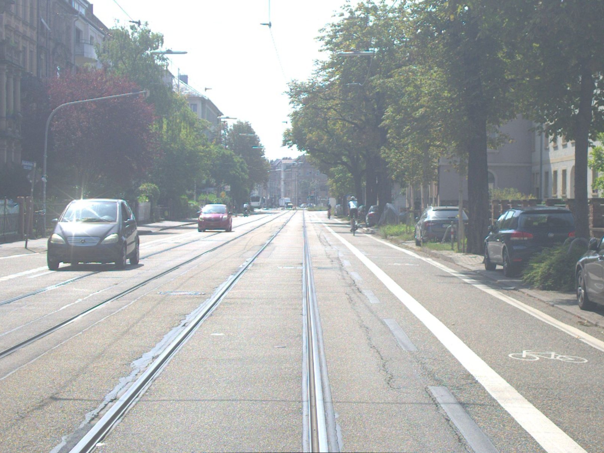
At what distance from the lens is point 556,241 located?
26.8m

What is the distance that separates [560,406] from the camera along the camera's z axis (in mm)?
10304

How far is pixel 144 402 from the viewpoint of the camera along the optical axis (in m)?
10.2

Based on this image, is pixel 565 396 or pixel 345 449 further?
pixel 565 396

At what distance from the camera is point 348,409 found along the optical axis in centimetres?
974

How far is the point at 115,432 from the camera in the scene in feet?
28.7

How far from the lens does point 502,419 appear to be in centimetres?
945

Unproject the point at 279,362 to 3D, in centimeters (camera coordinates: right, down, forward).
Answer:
(-22, 129, 1240)

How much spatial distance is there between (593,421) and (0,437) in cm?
426

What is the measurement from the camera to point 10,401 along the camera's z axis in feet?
32.3

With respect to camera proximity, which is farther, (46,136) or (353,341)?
(46,136)

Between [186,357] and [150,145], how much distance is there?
190 ft

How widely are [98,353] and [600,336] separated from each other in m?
6.56

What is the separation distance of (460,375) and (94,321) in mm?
5936

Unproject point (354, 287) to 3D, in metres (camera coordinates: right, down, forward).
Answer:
(0.94, 1.08, 23.21)

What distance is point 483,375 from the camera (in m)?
11.9

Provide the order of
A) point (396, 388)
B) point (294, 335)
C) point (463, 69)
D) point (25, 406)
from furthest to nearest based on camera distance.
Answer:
point (463, 69)
point (294, 335)
point (396, 388)
point (25, 406)

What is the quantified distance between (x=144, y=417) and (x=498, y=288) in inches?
617

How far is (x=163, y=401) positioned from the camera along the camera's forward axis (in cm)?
996

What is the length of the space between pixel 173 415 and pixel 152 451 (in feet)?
4.32

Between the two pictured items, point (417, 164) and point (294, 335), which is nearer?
point (294, 335)

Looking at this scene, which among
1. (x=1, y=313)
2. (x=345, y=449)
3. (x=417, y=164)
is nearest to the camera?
(x=345, y=449)

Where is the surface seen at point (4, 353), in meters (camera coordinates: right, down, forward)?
(-2.98, 1.26, 12.96)
